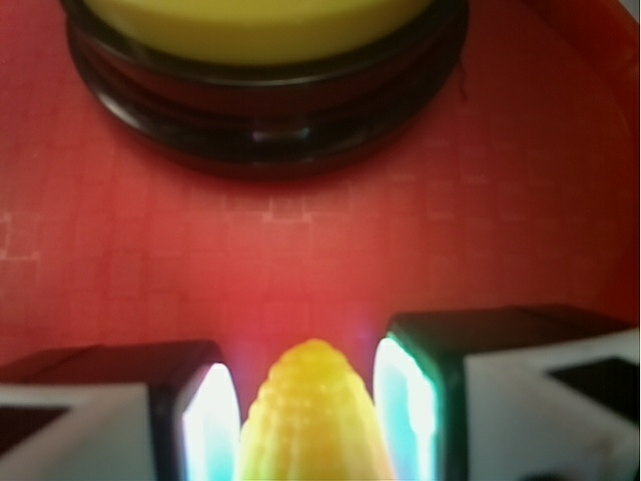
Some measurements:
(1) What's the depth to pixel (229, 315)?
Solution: 63 mm
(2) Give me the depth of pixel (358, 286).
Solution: 67 mm
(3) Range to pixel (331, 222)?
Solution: 68 mm
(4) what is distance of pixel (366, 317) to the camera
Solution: 66 mm
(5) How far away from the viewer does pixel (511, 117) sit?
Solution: 74 mm
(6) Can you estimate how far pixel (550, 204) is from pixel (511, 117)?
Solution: 22 mm
